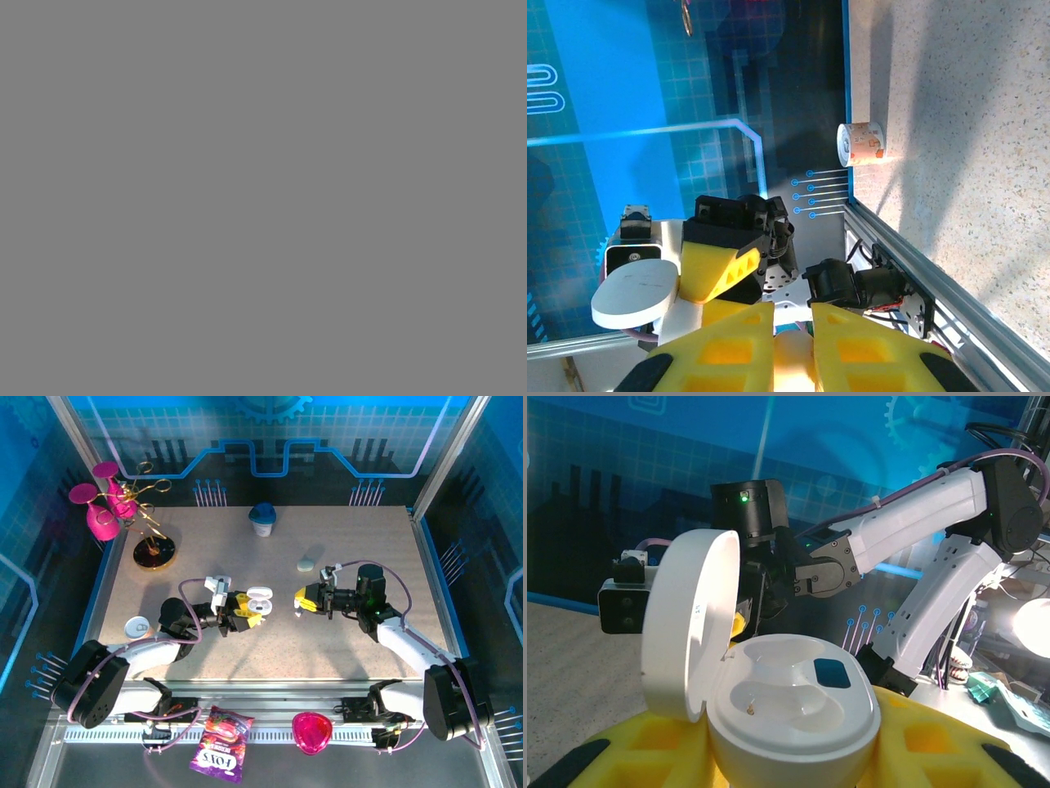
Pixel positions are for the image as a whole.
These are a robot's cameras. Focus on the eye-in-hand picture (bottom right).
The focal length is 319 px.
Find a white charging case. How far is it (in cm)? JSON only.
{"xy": [797, 702], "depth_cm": 7.2}
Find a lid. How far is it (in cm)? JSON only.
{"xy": [685, 624], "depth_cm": 5.7}
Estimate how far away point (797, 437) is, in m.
0.659
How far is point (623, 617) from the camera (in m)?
0.253
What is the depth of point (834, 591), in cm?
33.1
